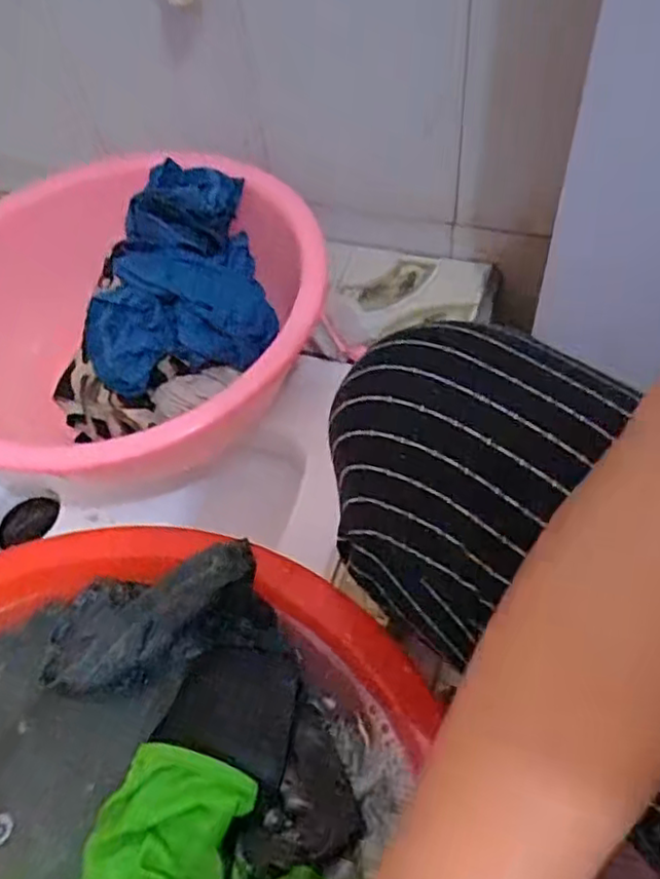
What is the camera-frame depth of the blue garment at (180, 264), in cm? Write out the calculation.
Opposite edges: (153, 167), (153, 388)
Real span parallel to the image plane ≈ 20.7 cm
Apparent span = 388 - 167 = 221 px
Focal length ≈ 700 px
Depth = focal length * real span / apparent span = 700 * 20.7 / 221 = 65.6 cm
